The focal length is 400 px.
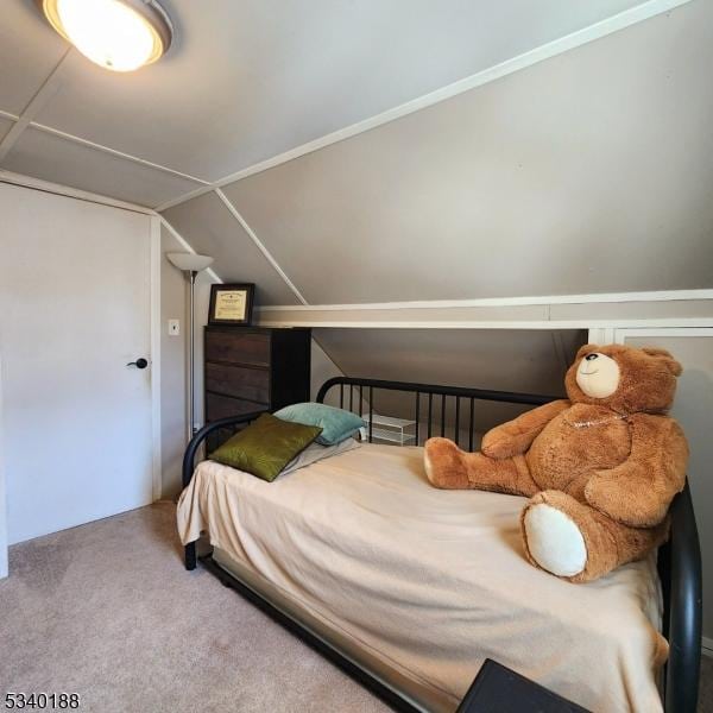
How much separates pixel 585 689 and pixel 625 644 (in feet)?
0.46

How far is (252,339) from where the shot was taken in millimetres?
2635

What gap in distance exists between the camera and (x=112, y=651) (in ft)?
5.00

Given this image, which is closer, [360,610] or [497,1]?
[497,1]

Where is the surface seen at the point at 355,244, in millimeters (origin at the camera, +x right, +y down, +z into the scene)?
(-3, -573, 2049)

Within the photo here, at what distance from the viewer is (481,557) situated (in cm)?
114

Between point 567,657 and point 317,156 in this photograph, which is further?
point 317,156

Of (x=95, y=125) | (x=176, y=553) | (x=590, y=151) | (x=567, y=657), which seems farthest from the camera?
(x=176, y=553)

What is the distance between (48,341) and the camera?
7.68ft

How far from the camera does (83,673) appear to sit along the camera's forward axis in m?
1.43

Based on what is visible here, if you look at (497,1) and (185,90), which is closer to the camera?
(497,1)

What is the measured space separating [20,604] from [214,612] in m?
0.88

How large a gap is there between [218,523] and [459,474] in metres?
1.09

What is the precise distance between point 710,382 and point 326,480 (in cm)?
151

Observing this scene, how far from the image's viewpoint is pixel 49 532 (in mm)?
2391

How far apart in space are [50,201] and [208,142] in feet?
4.13

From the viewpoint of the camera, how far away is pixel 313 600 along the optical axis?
1437 mm

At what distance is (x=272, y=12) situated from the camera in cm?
104

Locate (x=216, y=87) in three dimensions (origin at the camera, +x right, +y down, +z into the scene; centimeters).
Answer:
(-47, -91, 135)

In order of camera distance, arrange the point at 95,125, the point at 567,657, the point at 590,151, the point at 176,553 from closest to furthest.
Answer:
the point at 567,657
the point at 590,151
the point at 95,125
the point at 176,553

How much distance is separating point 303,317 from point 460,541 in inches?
74.2

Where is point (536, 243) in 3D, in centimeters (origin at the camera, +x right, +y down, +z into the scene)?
(71, -45, 158)

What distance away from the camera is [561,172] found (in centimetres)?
135
